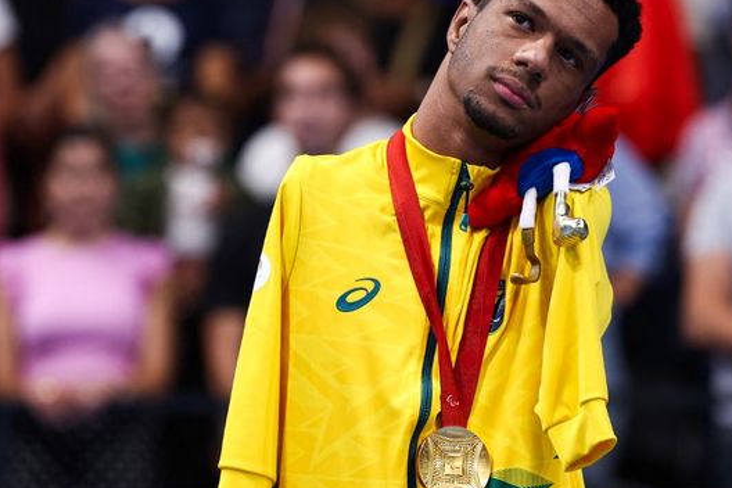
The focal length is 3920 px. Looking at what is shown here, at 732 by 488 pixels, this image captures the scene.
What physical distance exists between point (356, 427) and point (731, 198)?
6.91 meters

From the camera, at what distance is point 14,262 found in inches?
574

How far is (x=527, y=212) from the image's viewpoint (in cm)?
791

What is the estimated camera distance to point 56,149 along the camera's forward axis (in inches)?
593

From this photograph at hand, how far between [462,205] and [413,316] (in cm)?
30

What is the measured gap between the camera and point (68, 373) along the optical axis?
46.4ft

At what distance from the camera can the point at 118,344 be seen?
14357 millimetres

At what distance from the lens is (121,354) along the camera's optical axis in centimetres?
1438

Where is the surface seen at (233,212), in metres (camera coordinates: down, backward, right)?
(-0.12, -14.68, -0.50)

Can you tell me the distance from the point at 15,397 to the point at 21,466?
1.23ft

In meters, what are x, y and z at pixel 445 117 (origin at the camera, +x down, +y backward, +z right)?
(-0.27, -8.26, 0.17)

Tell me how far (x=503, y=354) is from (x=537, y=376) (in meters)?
0.09

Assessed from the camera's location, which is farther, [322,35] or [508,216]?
[322,35]

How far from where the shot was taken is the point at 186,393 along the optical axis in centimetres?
1475

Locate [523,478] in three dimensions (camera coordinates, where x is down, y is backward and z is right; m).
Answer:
(0.48, -7.95, 0.32)

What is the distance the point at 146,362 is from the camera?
570 inches

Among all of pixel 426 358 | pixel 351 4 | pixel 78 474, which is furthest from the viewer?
pixel 351 4

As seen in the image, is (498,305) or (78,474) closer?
(498,305)

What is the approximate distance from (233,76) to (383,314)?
9.15m

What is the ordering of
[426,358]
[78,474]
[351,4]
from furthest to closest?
[351,4]
[78,474]
[426,358]

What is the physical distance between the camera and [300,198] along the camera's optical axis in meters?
8.22

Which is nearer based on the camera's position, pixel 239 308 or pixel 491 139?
pixel 491 139

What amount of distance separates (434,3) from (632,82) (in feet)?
3.06
